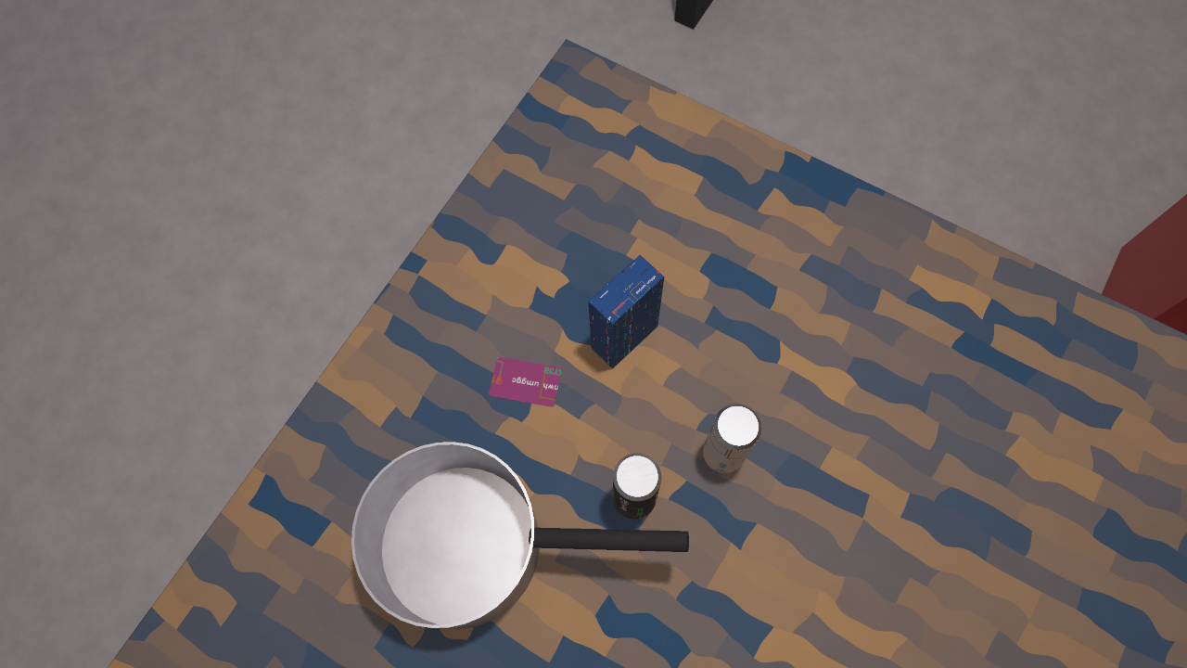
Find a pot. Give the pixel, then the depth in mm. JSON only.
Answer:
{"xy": [463, 537], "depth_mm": 1068}

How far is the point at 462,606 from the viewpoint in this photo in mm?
1040

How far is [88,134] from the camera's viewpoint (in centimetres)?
218.3

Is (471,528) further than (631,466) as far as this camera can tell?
Yes

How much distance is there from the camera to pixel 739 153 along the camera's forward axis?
1252mm

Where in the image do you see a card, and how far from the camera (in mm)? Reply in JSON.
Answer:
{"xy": [525, 381], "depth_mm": 1139}

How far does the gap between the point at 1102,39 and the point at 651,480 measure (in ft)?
6.469

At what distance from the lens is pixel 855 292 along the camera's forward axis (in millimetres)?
1174

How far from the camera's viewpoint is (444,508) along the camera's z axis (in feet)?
3.544

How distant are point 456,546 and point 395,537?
0.249 ft

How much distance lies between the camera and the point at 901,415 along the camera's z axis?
1114 millimetres

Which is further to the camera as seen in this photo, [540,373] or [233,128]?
[233,128]

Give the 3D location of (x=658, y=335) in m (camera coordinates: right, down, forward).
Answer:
(0.086, 0.002, 1.158)

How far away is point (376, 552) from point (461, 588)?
10.9 cm

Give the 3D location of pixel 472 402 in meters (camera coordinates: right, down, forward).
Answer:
(-0.155, 0.088, 1.132)

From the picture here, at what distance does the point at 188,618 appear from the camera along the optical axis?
3.429ft

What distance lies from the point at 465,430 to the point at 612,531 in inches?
10.51

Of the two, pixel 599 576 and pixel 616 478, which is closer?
pixel 616 478

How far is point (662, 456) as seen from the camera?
1.101 m
